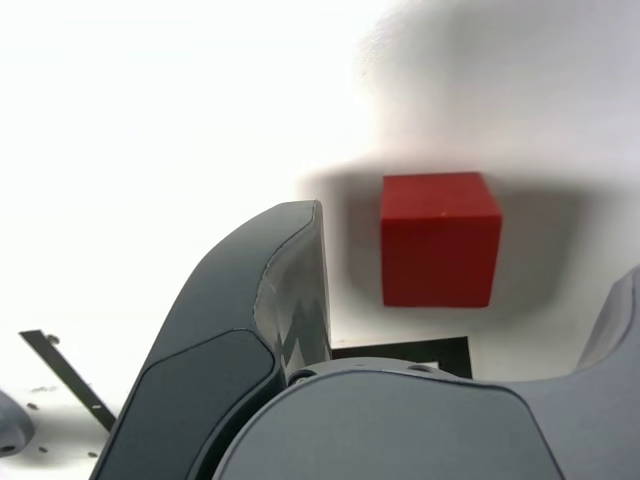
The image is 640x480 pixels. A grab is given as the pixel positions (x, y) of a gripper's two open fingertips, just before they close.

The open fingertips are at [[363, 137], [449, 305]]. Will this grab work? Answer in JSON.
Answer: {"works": true}

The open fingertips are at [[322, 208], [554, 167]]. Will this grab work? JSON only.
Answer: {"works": true}

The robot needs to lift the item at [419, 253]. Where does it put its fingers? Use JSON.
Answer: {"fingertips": [[353, 228], [511, 227]]}

